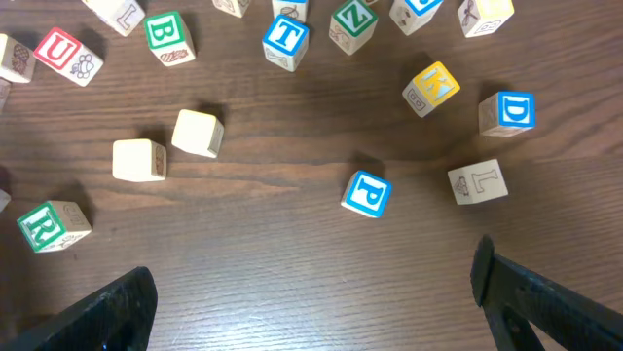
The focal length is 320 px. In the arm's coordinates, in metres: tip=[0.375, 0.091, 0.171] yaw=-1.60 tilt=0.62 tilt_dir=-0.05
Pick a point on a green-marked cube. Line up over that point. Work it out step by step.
Green-marked cube: at (353, 19)
Spot straight below the gripper: (305, 254)
Offset right in the image ≈ 0.039 m
Offset up in the image ≈ 0.198 m
Image right, in the arm's axes = (cos(yaw), sin(yaw)) = (cos(-1.60), sin(-1.60)) = (-0.029, -1.000)
Image up, in the arm's axes = (-sin(yaw), cos(yaw)) = (1.000, -0.029)
Move = offset right × image right + offset up × image up = 0.039 × (-0.029, -1.000) + 0.198 × (1.000, -0.029) = (0.197, -0.045) m
Goal = tip + move = (0.375, 0.091) + (0.197, -0.045) = (0.572, 0.046) m
Distance to move = √(0.197² + (-0.045)²) = 0.202 m
Lined up already (within 0.02 m)? 0.202 ≥ 0.02, so no
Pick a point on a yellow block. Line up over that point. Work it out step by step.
Yellow block: at (435, 83)
Spot straight below the gripper: (305, 254)
Offset right in the image ≈ 0.108 m
Offset up in the image ≈ 0.141 m
Image right, in the arm's axes = (cos(yaw), sin(yaw)) = (cos(-1.60), sin(-1.60)) = (-0.029, -1.000)
Image up, in the arm's axes = (-sin(yaw), cos(yaw)) = (1.000, -0.029)
Move = offset right × image right + offset up × image up = 0.108 × (-0.029, -1.000) + 0.141 × (1.000, -0.029) = (0.138, -0.112) m
Goal = tip + move = (0.375, 0.091) + (0.138, -0.112) = (0.513, -0.021) m
Distance to move = √(0.138² + (-0.112)²) = 0.178 m
Lined up already (within 0.02 m)? 0.178 ≥ 0.02, so no
